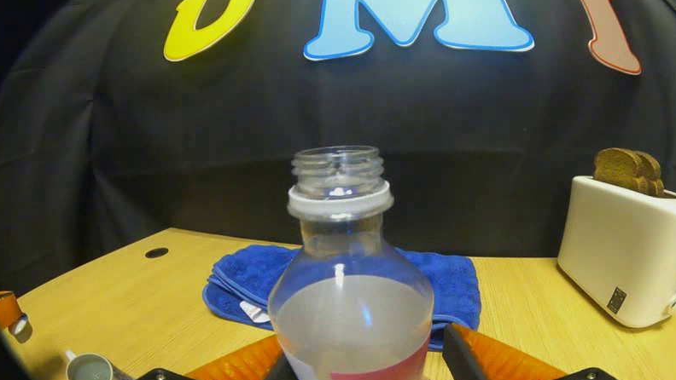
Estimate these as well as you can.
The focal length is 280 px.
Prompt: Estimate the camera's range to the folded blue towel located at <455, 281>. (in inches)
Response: 8.3 in or so.

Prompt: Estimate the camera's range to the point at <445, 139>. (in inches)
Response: 12.1 in or so.

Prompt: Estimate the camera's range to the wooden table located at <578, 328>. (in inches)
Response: 5.4 in or so.

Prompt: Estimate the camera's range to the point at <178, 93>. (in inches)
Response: 17.4 in or so.

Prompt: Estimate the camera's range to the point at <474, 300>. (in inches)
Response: 7.0 in or so.

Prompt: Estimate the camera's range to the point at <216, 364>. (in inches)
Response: 3.4 in or so.

